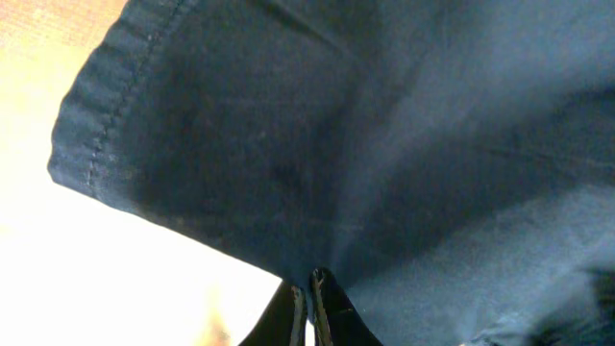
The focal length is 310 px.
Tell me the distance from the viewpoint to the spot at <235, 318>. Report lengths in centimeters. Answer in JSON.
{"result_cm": 24.2}
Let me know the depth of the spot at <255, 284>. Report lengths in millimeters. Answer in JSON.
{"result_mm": 233}
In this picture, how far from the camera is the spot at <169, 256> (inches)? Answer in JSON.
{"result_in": 8.5}
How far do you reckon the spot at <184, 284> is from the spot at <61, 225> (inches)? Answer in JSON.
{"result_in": 3.4}
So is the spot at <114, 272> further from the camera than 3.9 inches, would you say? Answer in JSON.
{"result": true}
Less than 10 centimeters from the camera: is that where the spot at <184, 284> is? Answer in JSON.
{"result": false}
